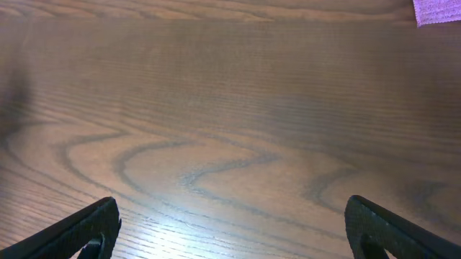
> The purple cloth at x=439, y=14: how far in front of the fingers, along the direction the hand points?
0.214m
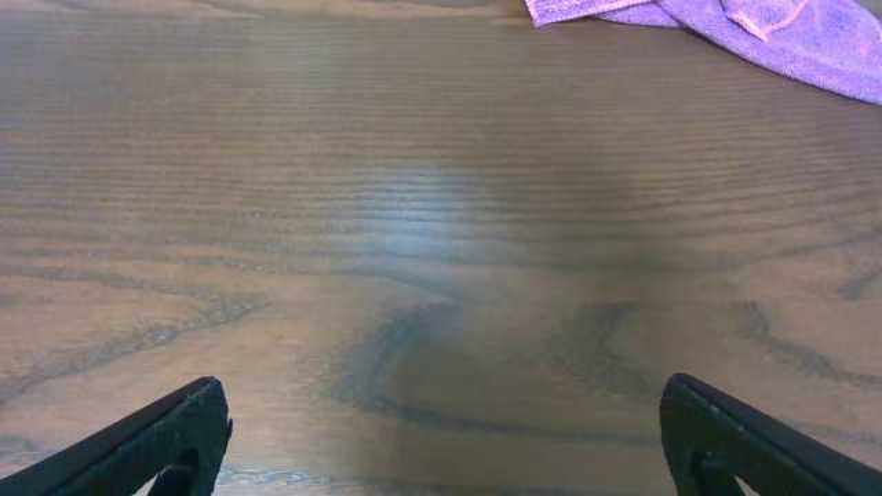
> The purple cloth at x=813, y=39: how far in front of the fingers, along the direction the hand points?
0.218m
